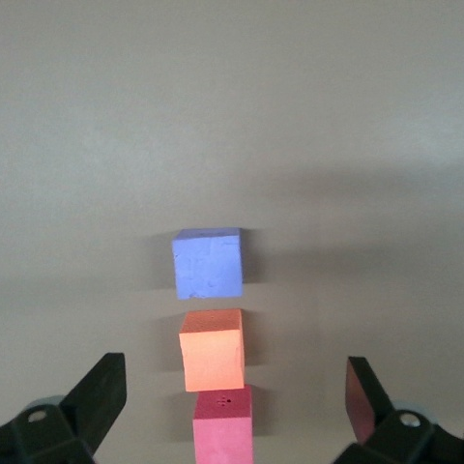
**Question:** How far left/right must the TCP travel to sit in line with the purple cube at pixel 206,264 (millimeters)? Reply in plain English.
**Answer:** 41 millimeters left to line up with the purple cube at pixel 206,264.

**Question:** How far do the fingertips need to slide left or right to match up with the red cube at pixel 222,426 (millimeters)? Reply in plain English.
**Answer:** Roughly 29 millimeters left for the red cube at pixel 222,426.

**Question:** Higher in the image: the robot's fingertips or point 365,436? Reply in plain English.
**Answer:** In the image, the robot's fingertips appear higher than point 365,436.

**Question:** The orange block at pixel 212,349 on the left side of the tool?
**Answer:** yes

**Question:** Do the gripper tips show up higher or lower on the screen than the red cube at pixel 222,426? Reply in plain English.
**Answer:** In the picture, the gripper tips appear higher than the red cube at pixel 222,426.

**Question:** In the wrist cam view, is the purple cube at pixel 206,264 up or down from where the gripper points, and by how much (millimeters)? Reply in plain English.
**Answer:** Just 19 millimeters up.

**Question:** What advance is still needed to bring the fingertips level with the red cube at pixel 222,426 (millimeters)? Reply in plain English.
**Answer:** That'd be 207 millimeters.

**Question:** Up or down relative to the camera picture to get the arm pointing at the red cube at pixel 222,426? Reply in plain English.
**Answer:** Camera frame says down.

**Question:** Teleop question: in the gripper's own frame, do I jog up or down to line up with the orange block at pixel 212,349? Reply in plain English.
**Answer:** In gripper coordinates, pointing straight at the orange block at pixel 212,349 requires the gripper to move down.

